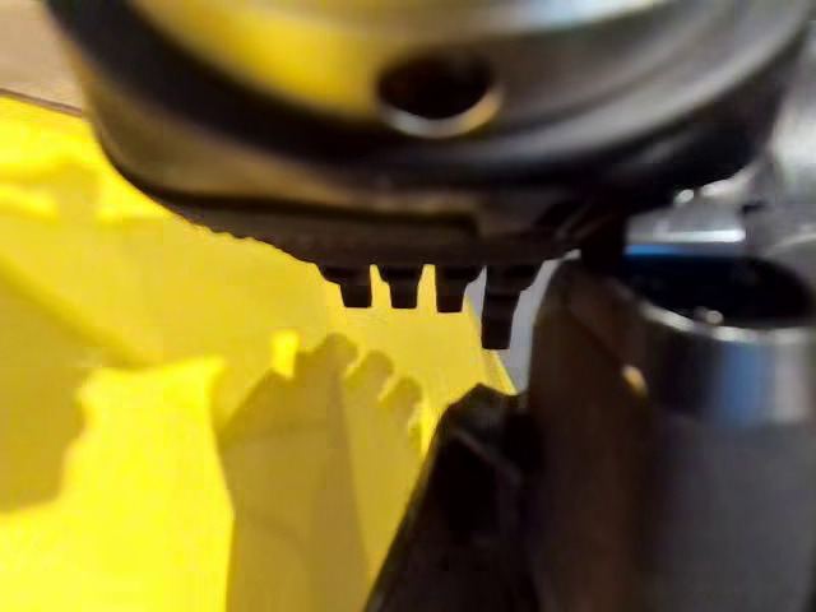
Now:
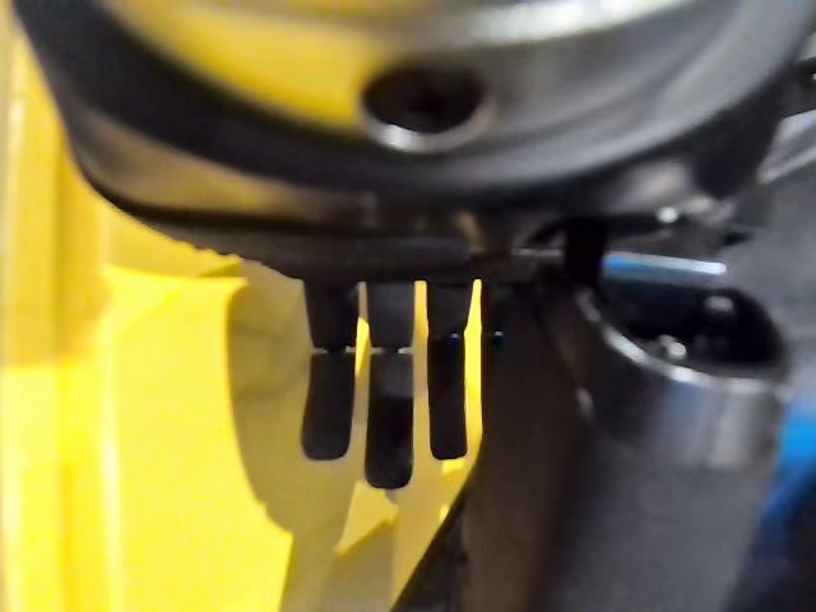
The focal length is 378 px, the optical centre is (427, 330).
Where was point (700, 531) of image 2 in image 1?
moved
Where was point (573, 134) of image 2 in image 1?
moved
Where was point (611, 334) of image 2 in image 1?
moved
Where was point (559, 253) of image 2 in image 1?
moved
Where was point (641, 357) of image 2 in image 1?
moved
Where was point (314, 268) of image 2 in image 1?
on the gripper
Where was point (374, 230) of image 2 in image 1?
on the gripper
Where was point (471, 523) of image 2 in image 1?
on the gripper
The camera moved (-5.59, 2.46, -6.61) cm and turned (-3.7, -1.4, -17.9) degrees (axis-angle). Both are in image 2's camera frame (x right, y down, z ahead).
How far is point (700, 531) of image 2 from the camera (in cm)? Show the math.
In image 1: it moved, so can't triangulate
Depth ≈ 4.8 cm
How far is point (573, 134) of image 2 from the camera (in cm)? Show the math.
In image 1: it moved, so can't triangulate
Depth ≈ 4.7 cm
